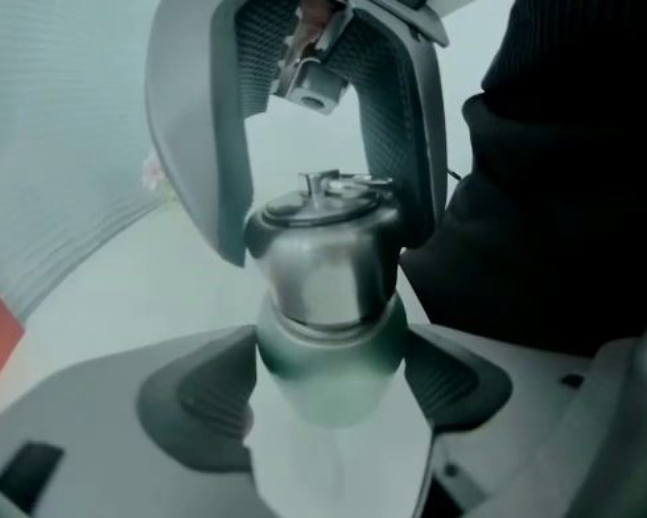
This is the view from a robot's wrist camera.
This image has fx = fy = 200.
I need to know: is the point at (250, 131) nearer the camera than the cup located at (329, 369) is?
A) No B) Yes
A)

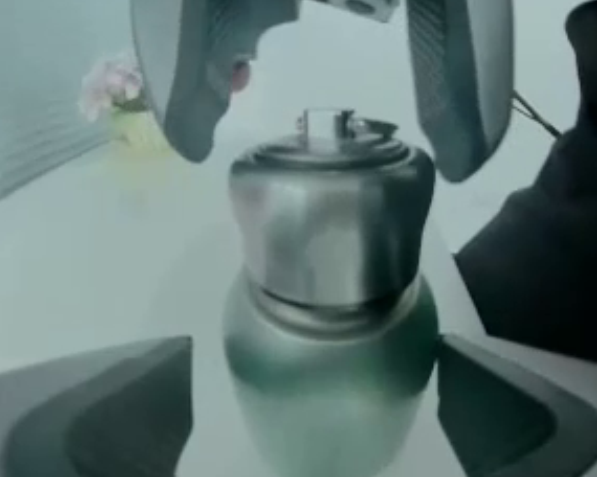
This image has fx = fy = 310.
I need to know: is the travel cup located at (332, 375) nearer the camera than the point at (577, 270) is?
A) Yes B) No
A)

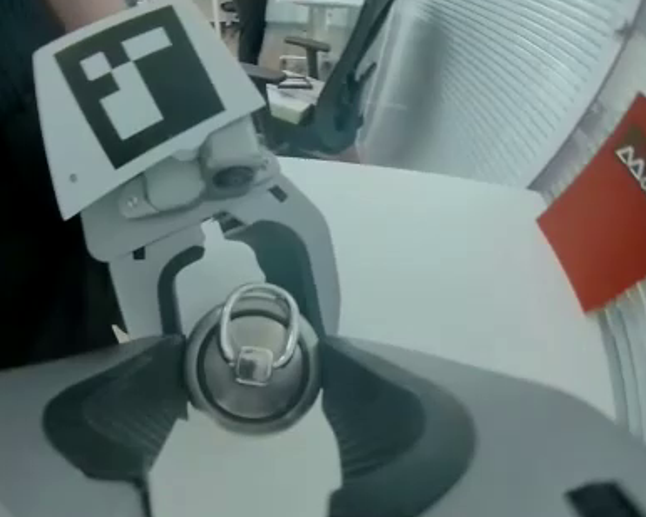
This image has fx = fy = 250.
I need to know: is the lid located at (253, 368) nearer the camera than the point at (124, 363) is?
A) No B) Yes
A)

